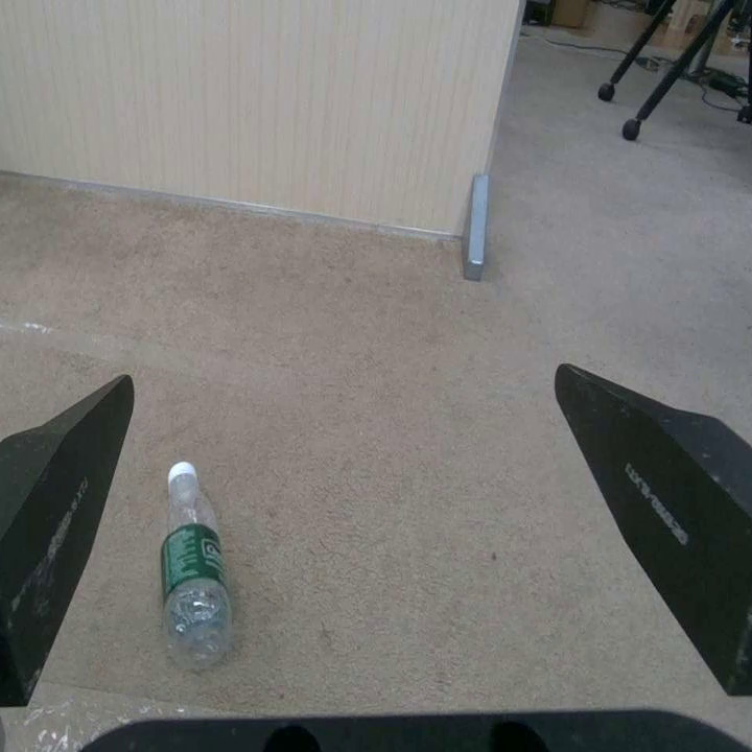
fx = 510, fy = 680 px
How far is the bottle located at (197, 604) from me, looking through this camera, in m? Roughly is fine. The camera is 0.45 meters from the bottle located at (197, 604).
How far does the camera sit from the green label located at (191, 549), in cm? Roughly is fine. About 47 centimeters from the camera.
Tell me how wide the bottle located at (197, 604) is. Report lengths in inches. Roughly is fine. Something like 2 inches.
